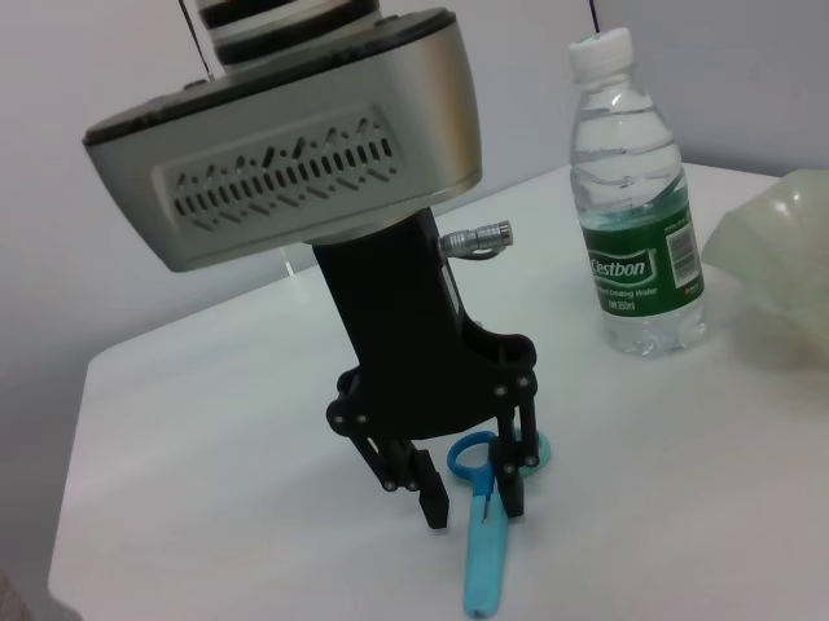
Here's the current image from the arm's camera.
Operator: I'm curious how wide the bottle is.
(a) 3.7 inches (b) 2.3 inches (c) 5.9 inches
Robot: (b)
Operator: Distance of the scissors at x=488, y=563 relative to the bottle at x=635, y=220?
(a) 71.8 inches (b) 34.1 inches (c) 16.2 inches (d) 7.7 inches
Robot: (d)
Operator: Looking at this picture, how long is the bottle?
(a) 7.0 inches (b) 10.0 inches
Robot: (a)
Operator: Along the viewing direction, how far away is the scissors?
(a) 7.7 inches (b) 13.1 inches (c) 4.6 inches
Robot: (b)
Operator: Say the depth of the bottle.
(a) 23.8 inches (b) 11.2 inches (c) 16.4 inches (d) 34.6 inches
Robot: (c)
